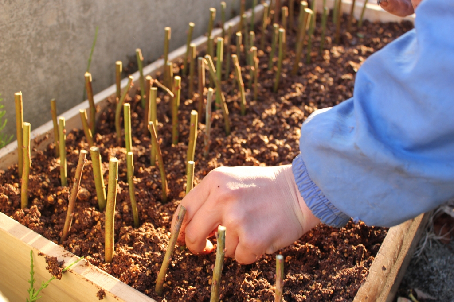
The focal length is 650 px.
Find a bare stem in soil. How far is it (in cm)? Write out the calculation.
Pixel: (110, 211)
Edges: (107, 262), (114, 157)
Size in pixels = sqrt((114 - 107)^2 + (262 - 157)^2) = 105 px
Real size: about 8.5 cm
Distance = focal length * real size / size in pixels = 650 * 8.5 / 105 = 52.6 cm
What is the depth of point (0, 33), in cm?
67.5
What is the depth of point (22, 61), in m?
0.716
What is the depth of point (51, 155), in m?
0.687
